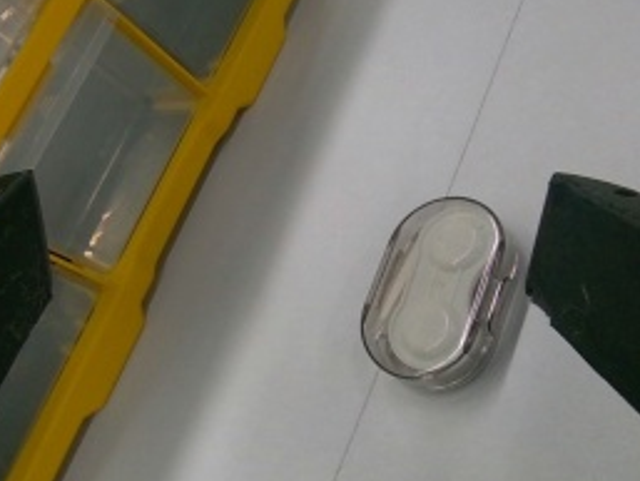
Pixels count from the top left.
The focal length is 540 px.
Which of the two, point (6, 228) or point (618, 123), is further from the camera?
point (618, 123)
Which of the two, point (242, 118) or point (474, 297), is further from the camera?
point (242, 118)
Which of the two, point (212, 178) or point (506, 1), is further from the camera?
point (212, 178)
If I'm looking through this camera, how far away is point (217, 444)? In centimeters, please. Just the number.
21.7
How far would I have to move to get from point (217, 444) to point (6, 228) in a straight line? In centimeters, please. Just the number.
16.5
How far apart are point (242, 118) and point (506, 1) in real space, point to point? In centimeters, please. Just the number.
14.9
